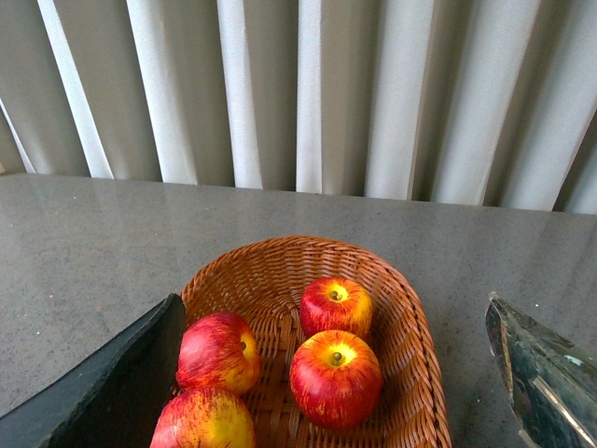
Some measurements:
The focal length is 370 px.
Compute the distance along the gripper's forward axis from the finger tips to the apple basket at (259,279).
27.0 cm.

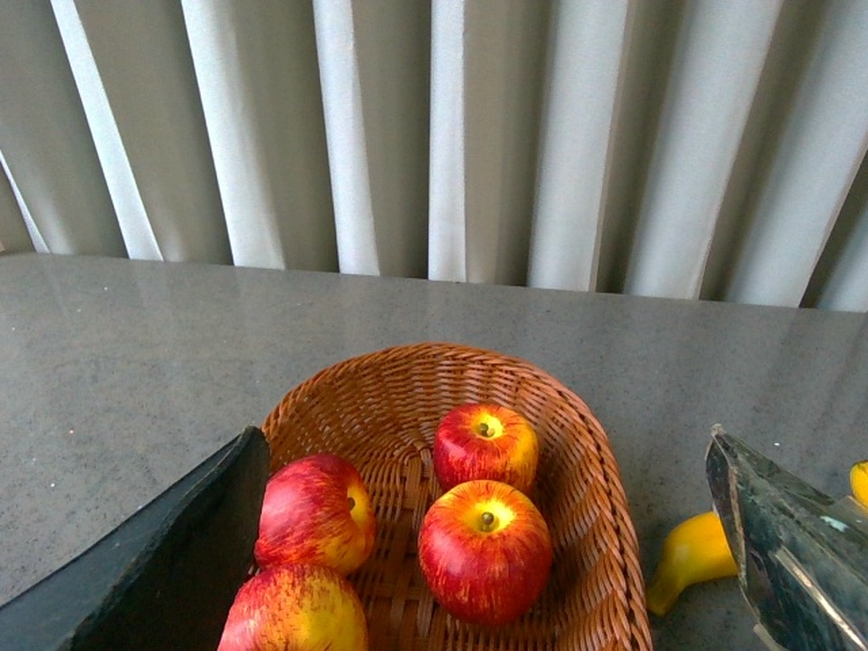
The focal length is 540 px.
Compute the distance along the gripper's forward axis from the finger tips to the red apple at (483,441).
17.9 cm.

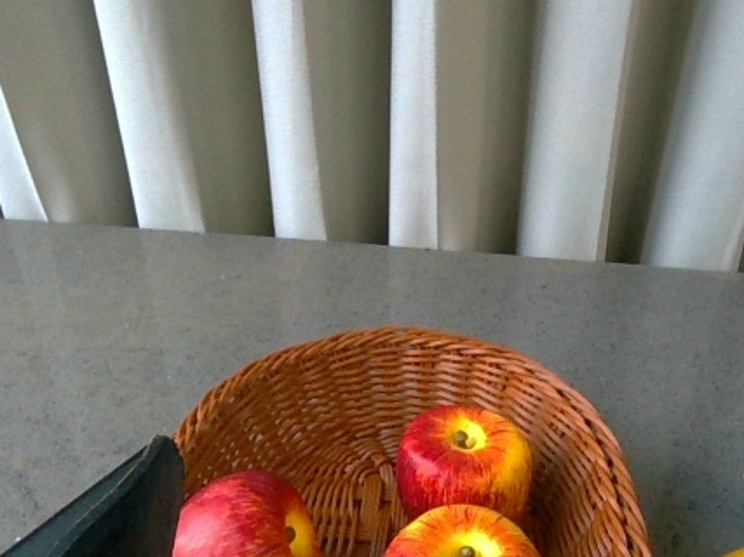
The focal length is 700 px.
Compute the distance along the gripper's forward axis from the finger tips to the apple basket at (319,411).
27.0 cm.

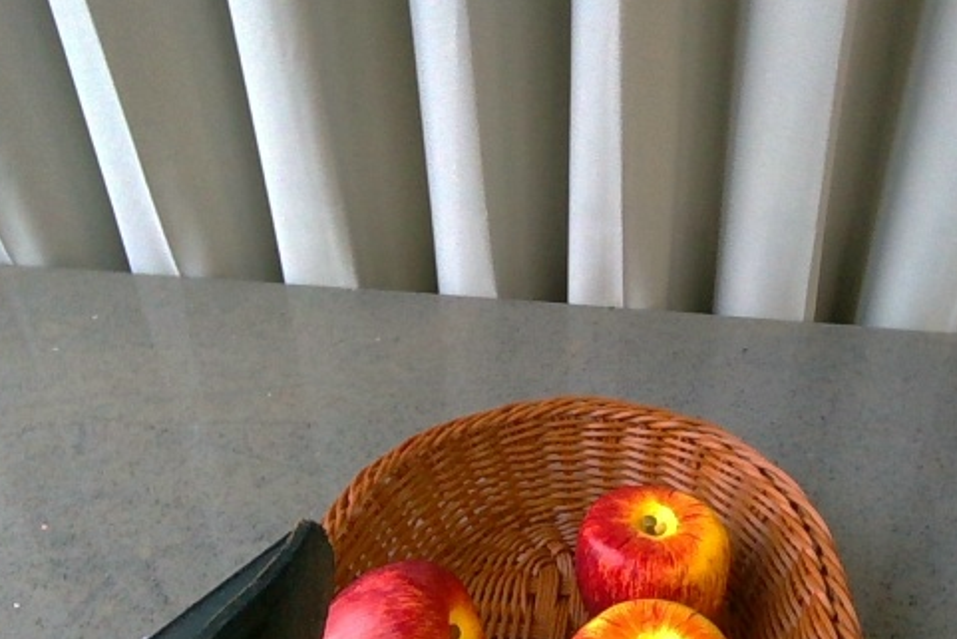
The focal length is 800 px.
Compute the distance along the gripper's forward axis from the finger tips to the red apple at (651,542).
18.0 cm.

